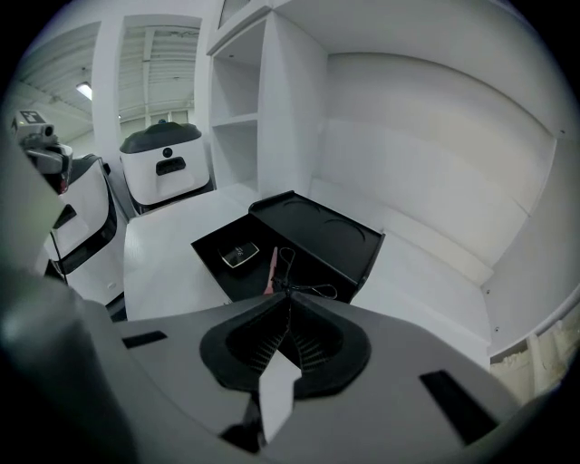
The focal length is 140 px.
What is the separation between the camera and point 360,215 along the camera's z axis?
0.414 meters

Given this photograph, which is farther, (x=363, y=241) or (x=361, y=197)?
(x=361, y=197)

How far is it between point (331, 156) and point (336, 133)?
0.241 ft

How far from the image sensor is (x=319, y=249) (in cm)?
20.6

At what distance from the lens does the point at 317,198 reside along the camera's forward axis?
48.8cm

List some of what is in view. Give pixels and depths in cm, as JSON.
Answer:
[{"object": "box", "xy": [312, 238], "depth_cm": 22.4}, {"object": "compact", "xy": [238, 254], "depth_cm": 23.7}]

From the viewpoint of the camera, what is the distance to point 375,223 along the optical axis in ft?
1.276

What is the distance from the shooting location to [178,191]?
64.7 centimetres

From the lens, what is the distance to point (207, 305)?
0.176 meters

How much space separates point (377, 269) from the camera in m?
0.260

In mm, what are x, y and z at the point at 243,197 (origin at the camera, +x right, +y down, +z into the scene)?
(-172, -112, 460)

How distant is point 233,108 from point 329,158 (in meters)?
0.382

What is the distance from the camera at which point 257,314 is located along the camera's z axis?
0.243ft

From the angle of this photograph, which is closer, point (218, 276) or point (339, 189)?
point (218, 276)

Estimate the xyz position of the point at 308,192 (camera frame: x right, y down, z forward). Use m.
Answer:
(0.060, -0.134, 0.493)

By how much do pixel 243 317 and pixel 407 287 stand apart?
0.315m

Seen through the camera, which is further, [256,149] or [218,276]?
[256,149]

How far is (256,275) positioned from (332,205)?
1.144ft
